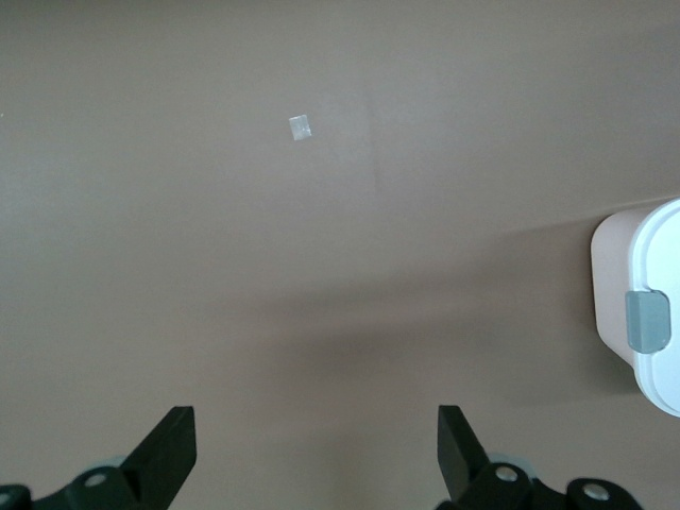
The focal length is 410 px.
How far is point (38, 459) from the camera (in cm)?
66.2
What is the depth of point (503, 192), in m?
0.538
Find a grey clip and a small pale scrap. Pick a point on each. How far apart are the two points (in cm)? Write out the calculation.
Grey clip: at (648, 308), depth ≈ 40.4 cm
Small pale scrap: at (301, 128), depth ≈ 53.7 cm
Difference across the image ≈ 42.0 cm
Depth difference = 53.7 - 40.4 = 13.3 cm
Total distance = √(difference across the image² + depth difference²) = √(42.0² + 13.3²) = 44.1 cm
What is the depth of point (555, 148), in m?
0.524
